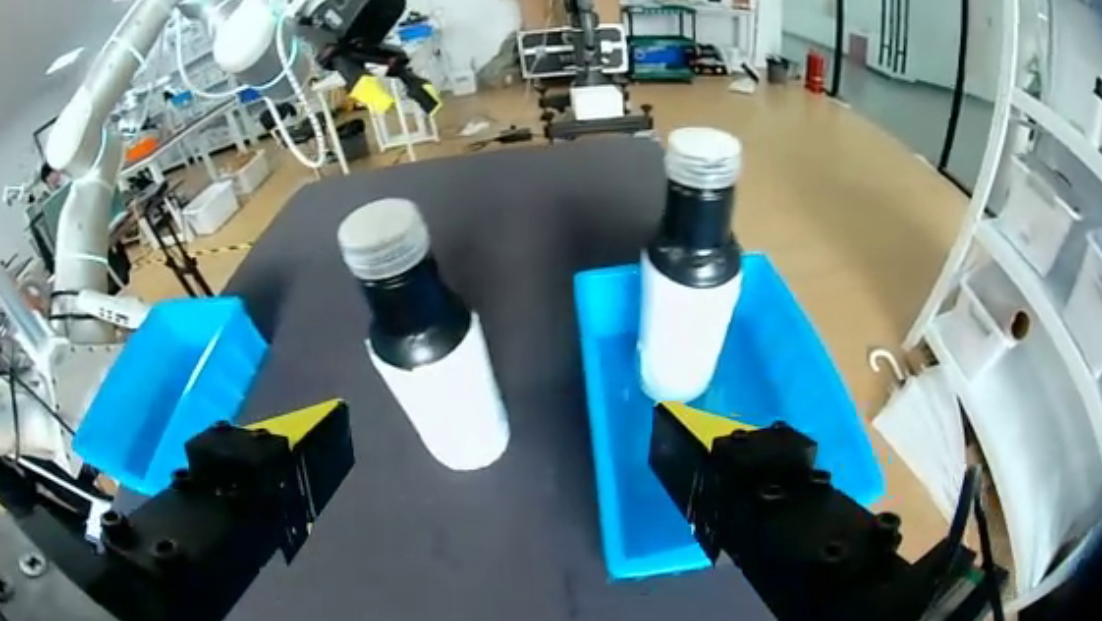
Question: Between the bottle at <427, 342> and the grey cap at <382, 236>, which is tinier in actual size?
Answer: The grey cap.

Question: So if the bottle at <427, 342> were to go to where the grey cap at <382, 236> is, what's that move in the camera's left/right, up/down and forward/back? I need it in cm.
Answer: Left by 1.3 cm, up by 5.1 cm, back by 3.1 cm.

